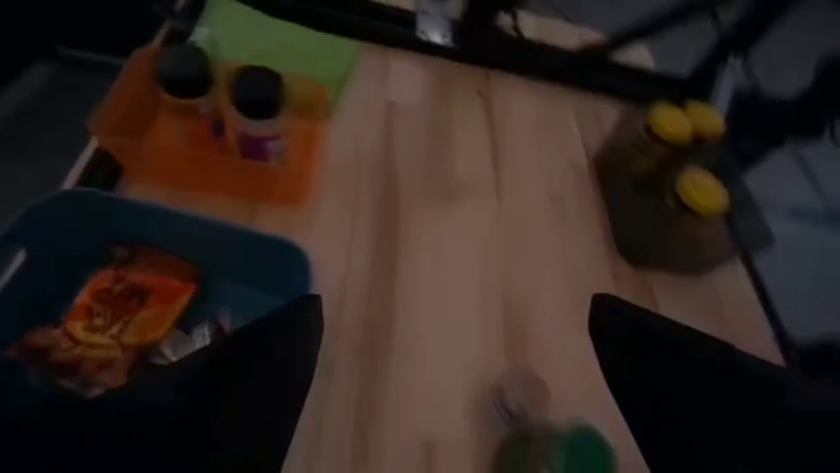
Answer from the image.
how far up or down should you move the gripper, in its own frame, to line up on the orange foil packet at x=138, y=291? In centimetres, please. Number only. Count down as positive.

8.9

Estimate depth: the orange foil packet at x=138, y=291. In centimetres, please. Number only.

31.9

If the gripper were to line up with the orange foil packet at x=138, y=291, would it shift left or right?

left

